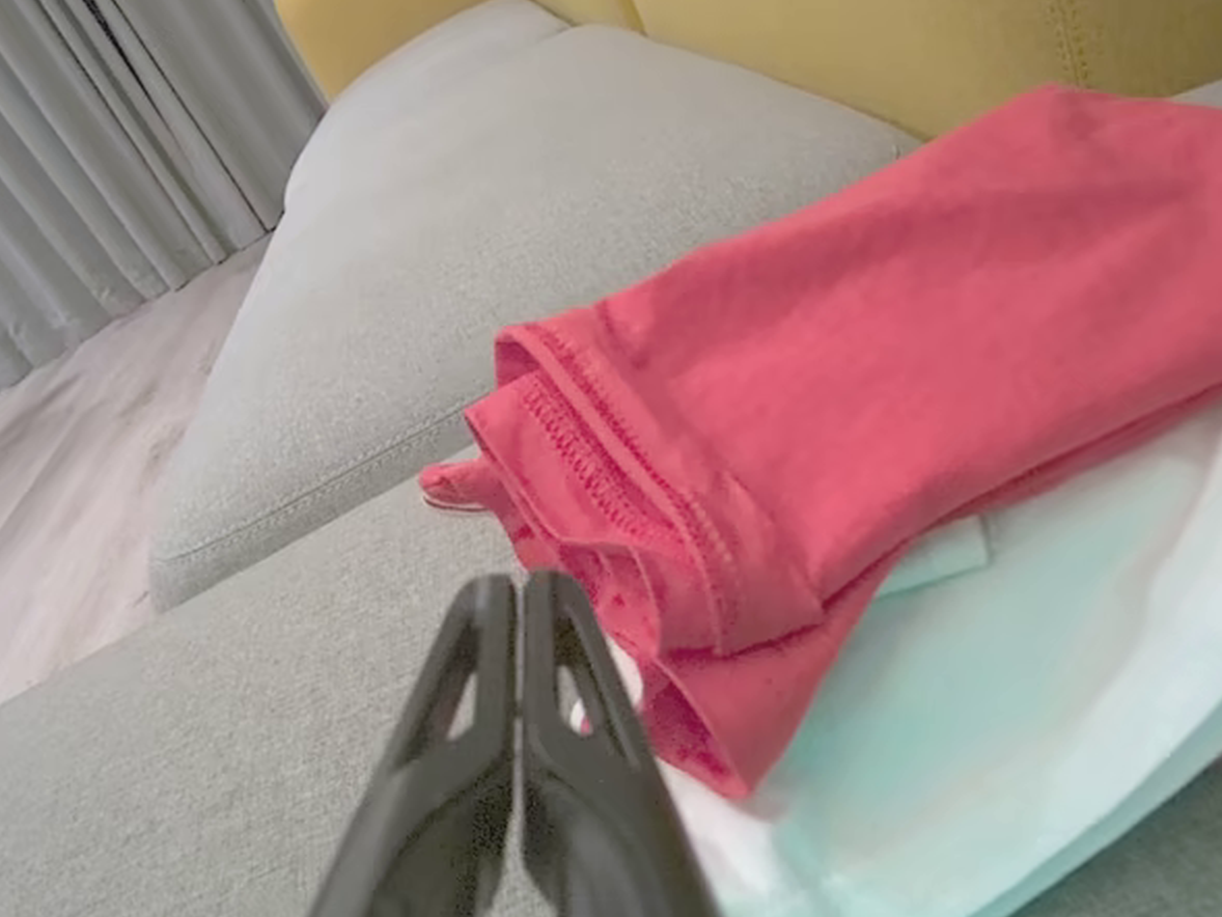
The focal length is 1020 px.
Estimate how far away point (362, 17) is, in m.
2.579
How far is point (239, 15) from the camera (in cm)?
331.8
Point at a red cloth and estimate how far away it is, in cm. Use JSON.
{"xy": [934, 341], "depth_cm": 19.2}
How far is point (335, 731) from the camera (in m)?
0.290
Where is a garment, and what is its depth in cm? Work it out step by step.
Location: (1063, 662)
Opposite edges: (962, 521), (1175, 792)
Apparent span = sqrt((1175 - 962)^2 + (792 - 521)^2) = 345 px
Physical span: about 5.2 cm
Depth = focal length * physical span / apparent span = 1020 * 5.2 / 345 = 15.4 cm
